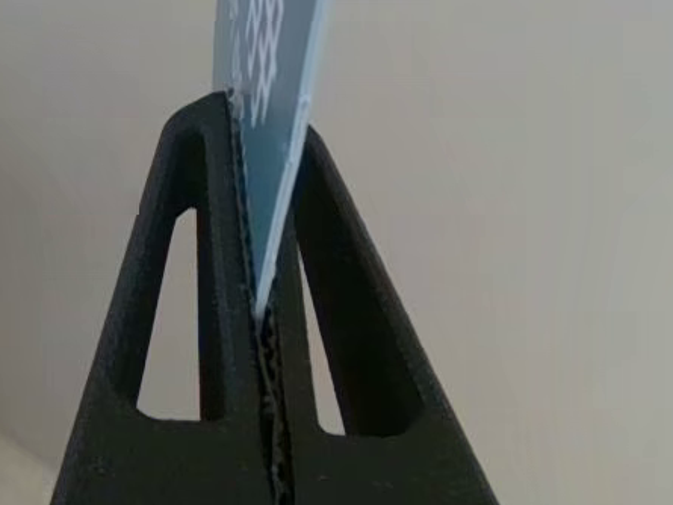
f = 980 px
Comparing how far pixel column 631, row 239 and pixel column 14, row 29 are from the camera, the farther is pixel column 14, row 29.
Checking pixel column 431, row 288 against pixel column 492, row 15, the one with less depth is pixel column 492, row 15.
Measured from the camera, pixel column 516, row 74 is 435mm away.
